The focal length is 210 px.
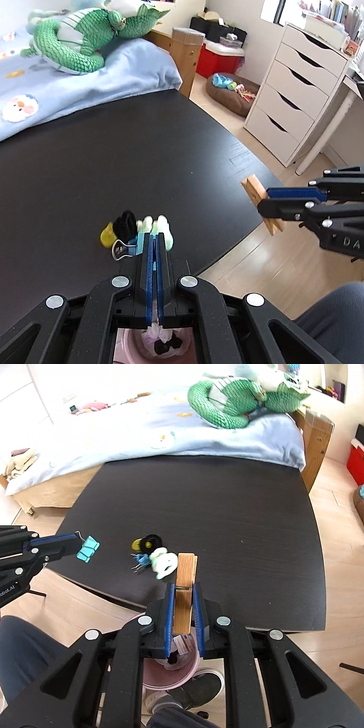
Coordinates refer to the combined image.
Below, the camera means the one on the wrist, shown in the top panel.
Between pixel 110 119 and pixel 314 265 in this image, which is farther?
pixel 314 265

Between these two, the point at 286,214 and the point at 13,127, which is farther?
the point at 13,127

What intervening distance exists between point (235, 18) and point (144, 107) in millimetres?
1570

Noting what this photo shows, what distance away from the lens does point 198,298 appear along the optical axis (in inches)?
2.66

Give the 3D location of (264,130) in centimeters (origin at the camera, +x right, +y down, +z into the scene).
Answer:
(46.1, -28.3, 108.4)

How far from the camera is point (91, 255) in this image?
226 millimetres

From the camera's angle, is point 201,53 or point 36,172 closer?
point 36,172

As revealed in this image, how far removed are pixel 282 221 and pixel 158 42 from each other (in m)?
0.582

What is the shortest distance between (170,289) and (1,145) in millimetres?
423

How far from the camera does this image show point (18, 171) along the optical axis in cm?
26.8

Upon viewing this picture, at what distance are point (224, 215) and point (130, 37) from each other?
0.549 m

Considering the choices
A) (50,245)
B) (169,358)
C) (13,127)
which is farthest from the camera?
(169,358)

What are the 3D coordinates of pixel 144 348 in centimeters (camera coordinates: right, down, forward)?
(-8.3, 43.4, 41.1)

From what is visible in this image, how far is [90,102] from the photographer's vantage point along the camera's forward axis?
1.321 feet

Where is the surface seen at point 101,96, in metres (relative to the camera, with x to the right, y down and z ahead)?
(-0.171, -0.192, 0.412)

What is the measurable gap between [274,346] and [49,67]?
28.60 inches

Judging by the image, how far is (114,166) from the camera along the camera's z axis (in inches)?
12.54

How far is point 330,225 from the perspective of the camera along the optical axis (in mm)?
106

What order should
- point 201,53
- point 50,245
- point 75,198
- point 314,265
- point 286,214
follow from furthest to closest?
point 201,53, point 314,265, point 75,198, point 50,245, point 286,214

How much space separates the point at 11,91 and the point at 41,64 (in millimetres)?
230

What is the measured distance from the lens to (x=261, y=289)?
0.621 metres

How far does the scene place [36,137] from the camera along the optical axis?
323 millimetres

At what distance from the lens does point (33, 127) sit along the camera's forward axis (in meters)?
0.338
